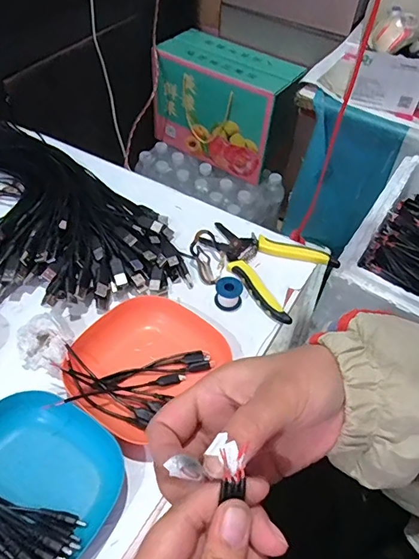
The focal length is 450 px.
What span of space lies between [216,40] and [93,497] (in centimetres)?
101.1

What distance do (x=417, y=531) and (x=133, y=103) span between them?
92.5 cm

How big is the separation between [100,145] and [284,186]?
1.506 ft

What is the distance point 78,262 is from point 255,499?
1.112 ft

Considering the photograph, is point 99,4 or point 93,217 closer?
point 93,217

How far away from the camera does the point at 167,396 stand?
42.1 centimetres

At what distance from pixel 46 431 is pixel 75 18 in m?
0.698

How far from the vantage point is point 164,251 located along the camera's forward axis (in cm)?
52.0

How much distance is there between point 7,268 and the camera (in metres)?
0.475

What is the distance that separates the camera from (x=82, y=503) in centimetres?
35.7

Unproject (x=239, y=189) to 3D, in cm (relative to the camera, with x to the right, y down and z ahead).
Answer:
(7.3, -21.9, 108.9)

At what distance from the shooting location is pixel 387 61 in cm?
69.9

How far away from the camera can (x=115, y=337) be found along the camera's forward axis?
1.494 feet

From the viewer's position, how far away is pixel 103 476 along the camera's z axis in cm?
37.0

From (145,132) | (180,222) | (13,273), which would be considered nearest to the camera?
(13,273)

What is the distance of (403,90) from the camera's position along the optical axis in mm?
731

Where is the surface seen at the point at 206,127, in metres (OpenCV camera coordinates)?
(-0.008, -0.360, 1.062)

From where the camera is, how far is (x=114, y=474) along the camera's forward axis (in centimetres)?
37.1

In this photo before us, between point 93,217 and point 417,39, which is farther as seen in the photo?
point 417,39

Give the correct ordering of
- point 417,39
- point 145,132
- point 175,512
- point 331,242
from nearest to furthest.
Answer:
point 175,512
point 417,39
point 331,242
point 145,132

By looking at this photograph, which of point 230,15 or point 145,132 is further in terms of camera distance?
point 145,132

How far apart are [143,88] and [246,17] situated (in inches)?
10.88

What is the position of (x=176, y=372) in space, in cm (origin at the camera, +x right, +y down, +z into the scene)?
(-3.2, 9.1, 43.9)
